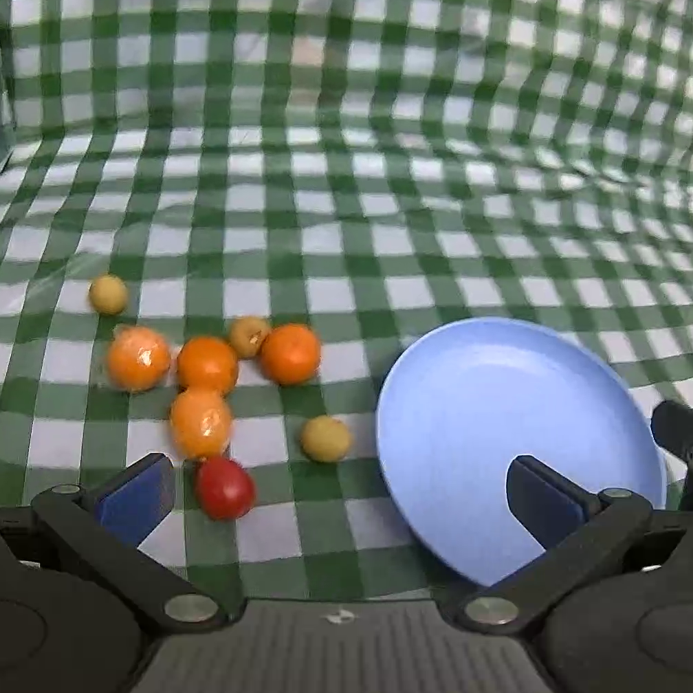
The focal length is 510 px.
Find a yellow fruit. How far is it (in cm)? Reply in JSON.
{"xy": [325, 436], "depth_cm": 27.8}
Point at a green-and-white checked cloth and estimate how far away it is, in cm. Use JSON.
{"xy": [371, 111], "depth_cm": 53.5}
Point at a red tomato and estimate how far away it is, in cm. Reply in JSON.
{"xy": [226, 489], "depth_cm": 24.2}
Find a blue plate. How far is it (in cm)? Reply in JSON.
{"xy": [478, 393], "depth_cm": 32.8}
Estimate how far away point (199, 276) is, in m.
0.362
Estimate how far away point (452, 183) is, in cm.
49.8
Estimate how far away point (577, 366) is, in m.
0.341
